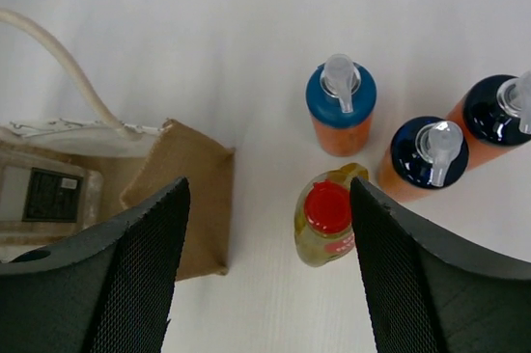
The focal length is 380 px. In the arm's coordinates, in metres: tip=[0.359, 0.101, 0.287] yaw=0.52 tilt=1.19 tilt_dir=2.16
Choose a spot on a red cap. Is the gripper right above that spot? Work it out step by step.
Red cap: pixel (326, 205)
Where the gripper would land: (297, 210)
Gap right in the picture ≈ 0.020 m
Gap up in the picture ≈ -0.001 m
Picture right, in the arm's axes = (cos(yaw), sin(yaw)) = (cos(0.52), sin(0.52)) = (0.868, 0.497)
Picture up, in the arm's axes = (-sin(yaw), cos(yaw)) = (-0.497, 0.868)
Move = gap right · picture right + gap up · picture up = 0.020 · (0.868, 0.497) + (-0.001) · (-0.497, 0.868) = (0.018, 0.009) m
Target = tip + move = (0.359, 0.101) + (0.018, 0.009) = (0.377, 0.110) m
Length of the move = √(0.018² + 0.009²) = 0.02012 m
Lined up (within 0.02 m)? 0.02012 ≥ 0.02, so no
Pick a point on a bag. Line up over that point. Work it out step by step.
Bag: pixel (109, 151)
Where the gripper would land: (297, 210)
Gap right in the picture ≈ -0.229 m
Gap up in the picture ≈ 0.083 m
Picture right, in the arm's axes = (cos(yaw), sin(yaw)) = (cos(0.52), sin(0.52)) = (0.868, 0.497)
Picture up, in the arm's axes = (-sin(yaw), cos(yaw)) = (-0.497, 0.868)
Move = gap right · picture right + gap up · picture up = -0.229 · (0.868, 0.497) + 0.083 · (-0.497, 0.868) = (-0.240, -0.042) m
Target = tip + move = (0.359, 0.101) + (-0.240, -0.042) = (0.119, 0.059) m
Length of the move = √((-0.240)² + (-0.042)²) = 0.244 m
Lined up before moving (within 0.02 m)? 0.244 ≥ 0.02, so no
